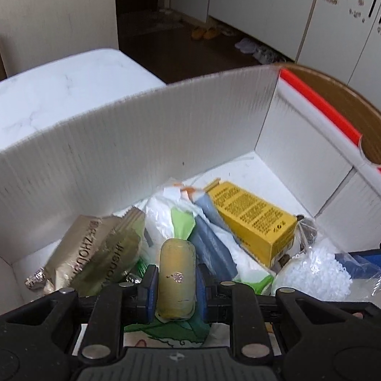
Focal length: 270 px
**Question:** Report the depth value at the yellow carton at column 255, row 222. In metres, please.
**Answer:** 0.181

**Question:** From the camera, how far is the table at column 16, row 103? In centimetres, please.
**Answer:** 32.6

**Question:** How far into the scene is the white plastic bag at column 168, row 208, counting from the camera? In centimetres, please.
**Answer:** 18.8

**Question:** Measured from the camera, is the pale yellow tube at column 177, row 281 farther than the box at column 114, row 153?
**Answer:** No.

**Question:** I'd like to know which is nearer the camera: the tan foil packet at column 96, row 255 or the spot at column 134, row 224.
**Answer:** tan foil packet at column 96, row 255

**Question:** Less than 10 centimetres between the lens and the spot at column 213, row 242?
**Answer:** No.

